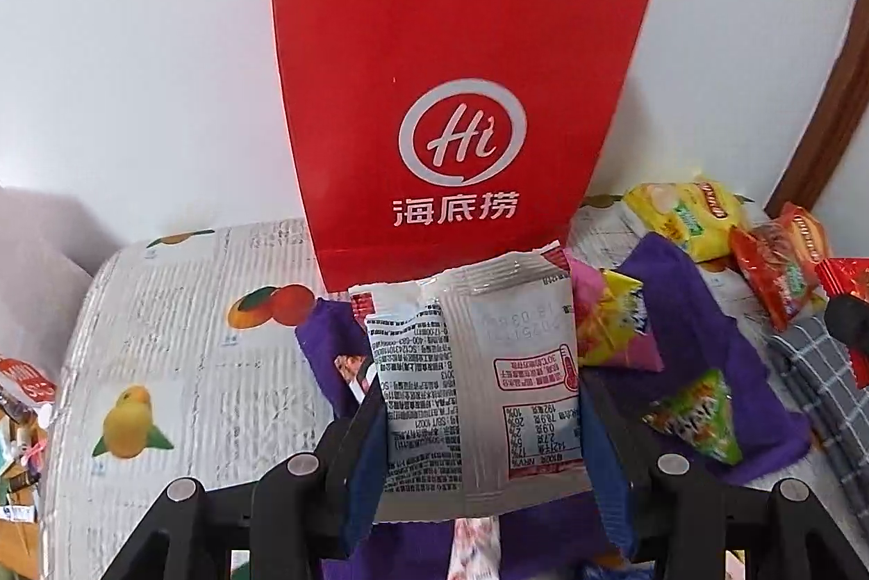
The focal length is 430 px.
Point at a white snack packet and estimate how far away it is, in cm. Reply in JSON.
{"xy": [481, 382], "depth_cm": 10.8}
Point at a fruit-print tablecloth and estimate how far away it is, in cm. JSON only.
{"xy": [168, 348], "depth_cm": 28.9}
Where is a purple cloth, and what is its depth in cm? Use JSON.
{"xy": [703, 334], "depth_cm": 35.3}
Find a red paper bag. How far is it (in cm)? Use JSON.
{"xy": [460, 111], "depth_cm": 25.4}
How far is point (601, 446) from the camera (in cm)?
8.7
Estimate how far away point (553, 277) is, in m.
0.124
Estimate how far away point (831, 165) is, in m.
0.508
